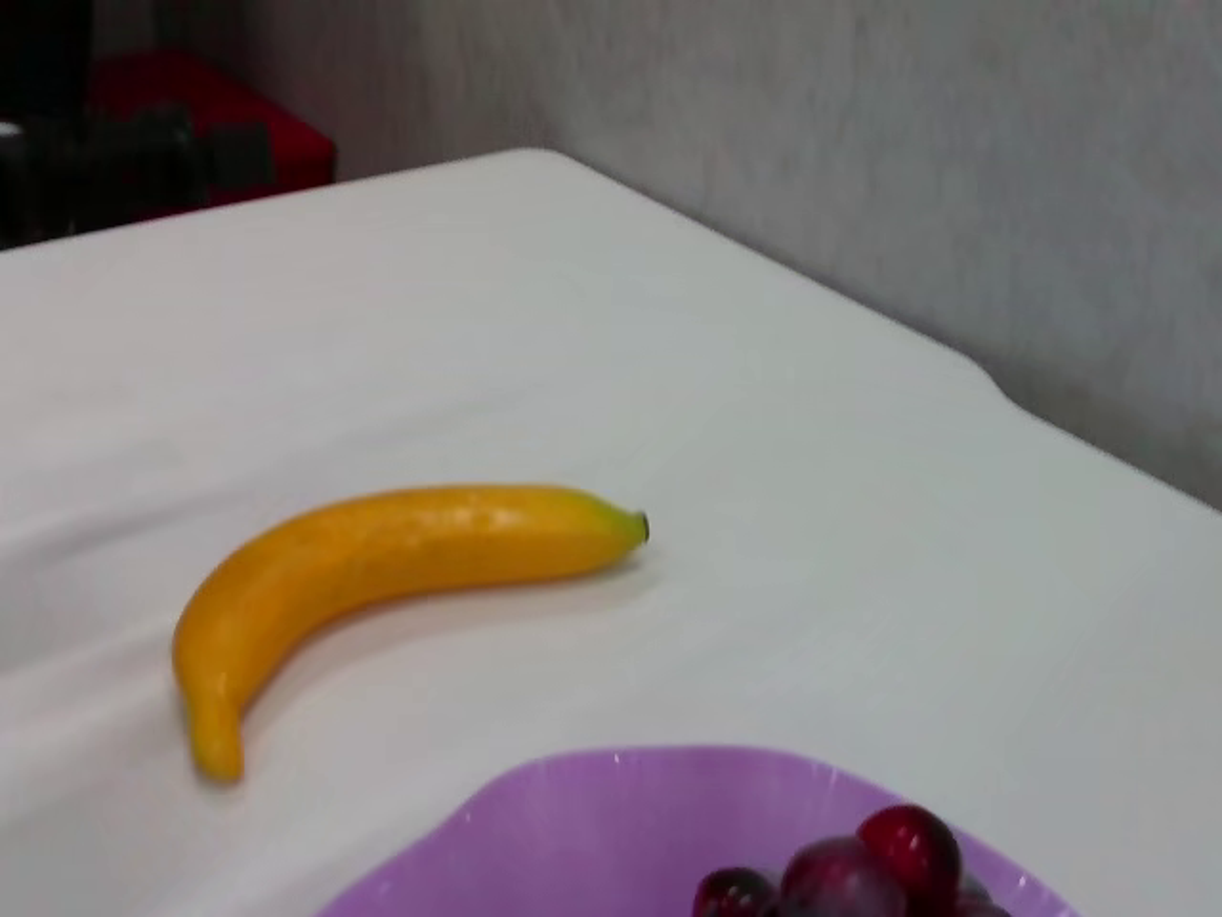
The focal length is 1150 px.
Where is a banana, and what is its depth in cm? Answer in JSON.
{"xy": [350, 554], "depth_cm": 43.1}
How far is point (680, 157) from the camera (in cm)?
81.5
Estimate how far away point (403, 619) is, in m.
0.443
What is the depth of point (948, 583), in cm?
48.8
